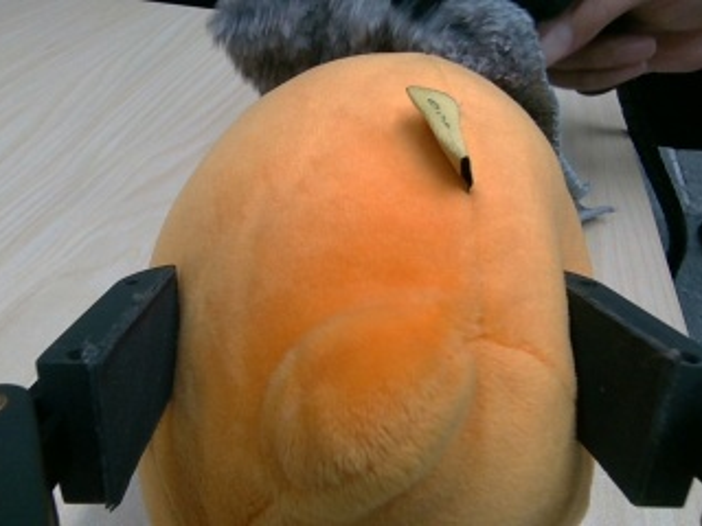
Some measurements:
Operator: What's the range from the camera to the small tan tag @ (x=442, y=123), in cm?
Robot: 7.9 centimeters
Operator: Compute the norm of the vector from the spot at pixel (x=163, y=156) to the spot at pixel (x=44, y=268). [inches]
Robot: 3.7 inches
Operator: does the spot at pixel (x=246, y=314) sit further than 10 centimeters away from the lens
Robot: No
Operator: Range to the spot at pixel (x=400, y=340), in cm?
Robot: 6.9 centimeters
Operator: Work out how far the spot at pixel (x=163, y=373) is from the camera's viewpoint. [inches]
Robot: 3.2 inches
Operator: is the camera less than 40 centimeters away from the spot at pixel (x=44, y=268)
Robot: Yes
